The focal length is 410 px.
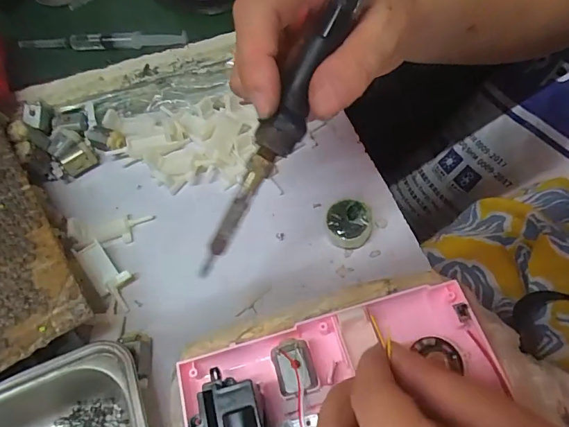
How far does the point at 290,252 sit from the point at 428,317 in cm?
10.4

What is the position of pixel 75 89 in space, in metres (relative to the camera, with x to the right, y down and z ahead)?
(-0.188, -0.113, 0.374)

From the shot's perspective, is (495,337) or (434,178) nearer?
(495,337)

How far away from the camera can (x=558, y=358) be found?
0.284 m

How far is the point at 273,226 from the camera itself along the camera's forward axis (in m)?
0.307

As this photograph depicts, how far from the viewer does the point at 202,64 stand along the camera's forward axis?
381 millimetres

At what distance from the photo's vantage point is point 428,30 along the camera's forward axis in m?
0.248

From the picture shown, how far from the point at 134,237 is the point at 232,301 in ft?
0.306

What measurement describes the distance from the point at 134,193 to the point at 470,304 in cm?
25.6

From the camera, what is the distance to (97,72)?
38.5cm

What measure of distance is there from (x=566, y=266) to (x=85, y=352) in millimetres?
339

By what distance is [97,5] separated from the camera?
50.6cm

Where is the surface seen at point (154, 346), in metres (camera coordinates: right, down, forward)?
(-0.085, 0.087, 0.270)

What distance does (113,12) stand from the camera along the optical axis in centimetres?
50.5

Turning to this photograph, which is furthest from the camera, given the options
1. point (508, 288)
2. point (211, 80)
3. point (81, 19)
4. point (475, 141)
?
point (475, 141)

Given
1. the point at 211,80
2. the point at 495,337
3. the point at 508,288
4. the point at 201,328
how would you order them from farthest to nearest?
the point at 211,80
the point at 508,288
the point at 201,328
the point at 495,337

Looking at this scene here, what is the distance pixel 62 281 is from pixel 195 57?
0.237 m

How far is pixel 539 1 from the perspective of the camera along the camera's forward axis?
291 mm

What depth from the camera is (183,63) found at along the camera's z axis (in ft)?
1.251

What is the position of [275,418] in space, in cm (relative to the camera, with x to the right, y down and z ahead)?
(-0.4, 10.6, 21.3)

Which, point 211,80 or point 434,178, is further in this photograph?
point 434,178

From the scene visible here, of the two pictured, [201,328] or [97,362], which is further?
[201,328]

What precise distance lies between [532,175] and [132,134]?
671 millimetres
